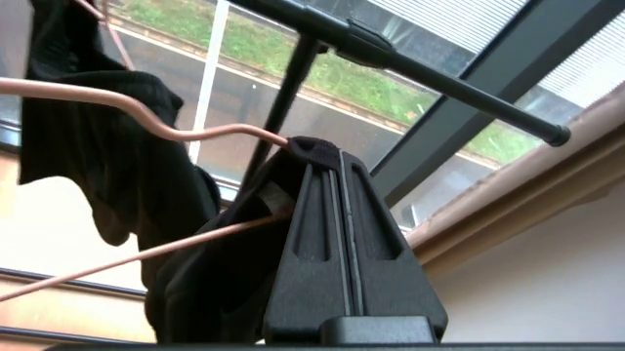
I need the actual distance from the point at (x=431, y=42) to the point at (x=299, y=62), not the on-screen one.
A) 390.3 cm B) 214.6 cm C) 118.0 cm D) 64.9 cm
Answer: D)
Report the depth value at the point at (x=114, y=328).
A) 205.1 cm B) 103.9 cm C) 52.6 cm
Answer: B)
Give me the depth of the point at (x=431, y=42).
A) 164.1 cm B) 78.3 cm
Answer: B)
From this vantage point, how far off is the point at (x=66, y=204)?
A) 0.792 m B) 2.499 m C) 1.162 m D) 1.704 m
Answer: C)
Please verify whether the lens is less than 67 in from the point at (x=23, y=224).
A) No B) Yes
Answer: B)
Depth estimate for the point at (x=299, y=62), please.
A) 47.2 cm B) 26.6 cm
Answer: B)
